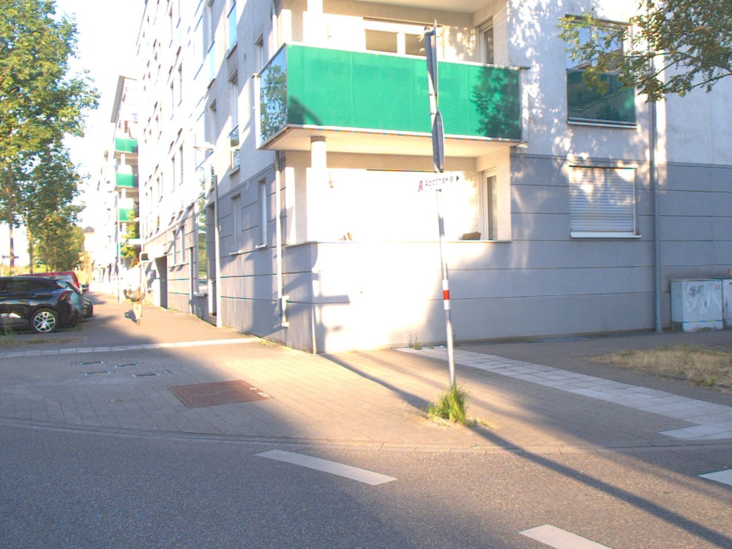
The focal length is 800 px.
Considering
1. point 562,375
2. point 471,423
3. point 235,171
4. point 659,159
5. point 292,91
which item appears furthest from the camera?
point 235,171

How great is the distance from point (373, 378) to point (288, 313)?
4609 mm

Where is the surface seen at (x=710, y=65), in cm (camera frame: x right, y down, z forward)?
(483, -280, 1095)

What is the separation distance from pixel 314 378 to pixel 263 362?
1.96 m

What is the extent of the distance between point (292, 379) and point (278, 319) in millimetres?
5284

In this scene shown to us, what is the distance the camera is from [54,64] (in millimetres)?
16660

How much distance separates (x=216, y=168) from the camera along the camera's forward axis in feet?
68.3

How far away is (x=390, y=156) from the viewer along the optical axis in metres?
15.5

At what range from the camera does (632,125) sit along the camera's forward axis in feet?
52.1

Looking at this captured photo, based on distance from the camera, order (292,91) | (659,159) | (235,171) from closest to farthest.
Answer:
(292,91)
(659,159)
(235,171)

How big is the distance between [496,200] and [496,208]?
0.51ft

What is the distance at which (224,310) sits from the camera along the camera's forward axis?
21.4 meters

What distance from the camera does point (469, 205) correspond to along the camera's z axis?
16.1 meters

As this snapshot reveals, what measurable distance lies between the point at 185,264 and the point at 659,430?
80.1ft

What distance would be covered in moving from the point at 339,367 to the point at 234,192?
9.48m

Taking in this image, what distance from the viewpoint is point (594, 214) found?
15.6 m

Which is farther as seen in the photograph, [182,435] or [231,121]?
[231,121]

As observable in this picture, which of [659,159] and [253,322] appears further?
[253,322]

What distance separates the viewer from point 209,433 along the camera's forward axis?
7.65 metres

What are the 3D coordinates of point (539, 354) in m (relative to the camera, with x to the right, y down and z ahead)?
(2.64, 1.16, 12.06)

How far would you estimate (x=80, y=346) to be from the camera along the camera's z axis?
53.5ft

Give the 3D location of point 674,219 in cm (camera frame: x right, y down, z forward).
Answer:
(642, -108, 1631)

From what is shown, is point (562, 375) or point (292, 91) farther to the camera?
point (292, 91)
